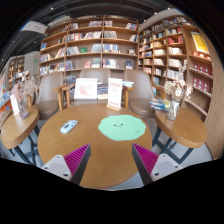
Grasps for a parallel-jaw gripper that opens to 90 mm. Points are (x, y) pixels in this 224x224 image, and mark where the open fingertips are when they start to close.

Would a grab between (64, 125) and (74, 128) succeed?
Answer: Yes

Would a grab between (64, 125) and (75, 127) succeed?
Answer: Yes

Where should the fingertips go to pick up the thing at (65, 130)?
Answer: [[64, 124], [77, 126]]

